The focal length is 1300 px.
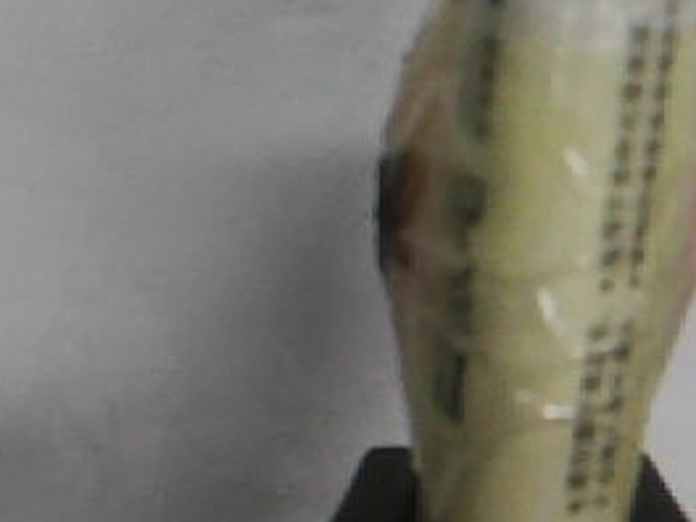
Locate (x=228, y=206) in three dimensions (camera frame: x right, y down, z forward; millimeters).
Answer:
(-15, -7, 165)

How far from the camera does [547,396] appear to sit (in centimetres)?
8.8

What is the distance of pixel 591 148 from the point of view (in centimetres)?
8.1

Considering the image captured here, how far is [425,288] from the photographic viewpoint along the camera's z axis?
90mm

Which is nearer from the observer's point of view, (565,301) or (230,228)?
(565,301)

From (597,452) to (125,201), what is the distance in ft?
0.29

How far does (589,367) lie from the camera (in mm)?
87

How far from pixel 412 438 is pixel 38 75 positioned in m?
0.08

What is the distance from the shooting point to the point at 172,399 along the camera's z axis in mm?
174

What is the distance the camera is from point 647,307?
3.48 inches

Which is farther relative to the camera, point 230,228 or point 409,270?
point 230,228

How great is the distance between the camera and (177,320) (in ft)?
0.56

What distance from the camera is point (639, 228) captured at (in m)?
0.09

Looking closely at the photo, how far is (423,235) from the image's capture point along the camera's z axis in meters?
0.09

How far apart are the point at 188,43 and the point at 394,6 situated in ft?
0.08

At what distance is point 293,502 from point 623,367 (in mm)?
98

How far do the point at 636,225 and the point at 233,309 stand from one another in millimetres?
92

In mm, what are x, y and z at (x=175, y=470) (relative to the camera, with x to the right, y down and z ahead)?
(-22, 27, 178)

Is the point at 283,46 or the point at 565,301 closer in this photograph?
the point at 565,301

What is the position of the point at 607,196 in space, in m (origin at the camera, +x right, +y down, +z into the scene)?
(0.017, -0.004, 0.083)

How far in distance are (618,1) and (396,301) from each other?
2.9cm
